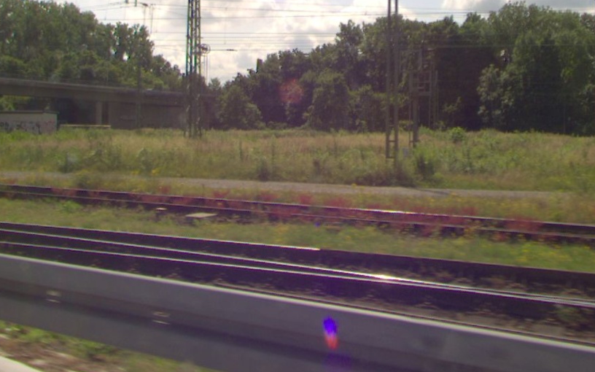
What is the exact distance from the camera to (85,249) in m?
9.94

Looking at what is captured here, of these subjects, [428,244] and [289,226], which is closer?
[428,244]

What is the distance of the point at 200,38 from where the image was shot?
43035mm

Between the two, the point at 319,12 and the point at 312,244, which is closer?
the point at 312,244

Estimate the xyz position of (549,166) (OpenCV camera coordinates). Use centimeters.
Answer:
(858, -64, 2447)

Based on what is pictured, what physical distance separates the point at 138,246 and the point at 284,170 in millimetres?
14800

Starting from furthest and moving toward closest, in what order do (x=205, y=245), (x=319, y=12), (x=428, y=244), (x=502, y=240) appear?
(x=319, y=12) > (x=502, y=240) > (x=428, y=244) > (x=205, y=245)

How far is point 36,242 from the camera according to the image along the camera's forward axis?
1054cm

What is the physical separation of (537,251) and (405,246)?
5.97ft

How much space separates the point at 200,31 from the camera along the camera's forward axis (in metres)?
43.1

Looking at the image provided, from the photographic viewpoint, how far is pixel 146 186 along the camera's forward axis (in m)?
19.2

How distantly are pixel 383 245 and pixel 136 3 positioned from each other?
26.5m

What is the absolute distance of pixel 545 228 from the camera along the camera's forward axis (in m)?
12.9

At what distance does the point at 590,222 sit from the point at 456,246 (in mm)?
4324

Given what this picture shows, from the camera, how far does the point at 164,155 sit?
1085 inches

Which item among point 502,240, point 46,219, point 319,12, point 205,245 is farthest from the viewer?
point 319,12

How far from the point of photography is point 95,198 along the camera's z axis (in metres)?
16.6

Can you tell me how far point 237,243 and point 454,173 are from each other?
1479cm

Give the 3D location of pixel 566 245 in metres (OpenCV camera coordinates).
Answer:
(4.15, 0.87, 11.23)

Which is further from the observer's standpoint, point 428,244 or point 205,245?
point 428,244

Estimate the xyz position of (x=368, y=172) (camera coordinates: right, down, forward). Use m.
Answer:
(2.25, -0.42, 22.75)

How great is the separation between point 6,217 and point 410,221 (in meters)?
7.57

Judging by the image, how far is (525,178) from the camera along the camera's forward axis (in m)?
23.8
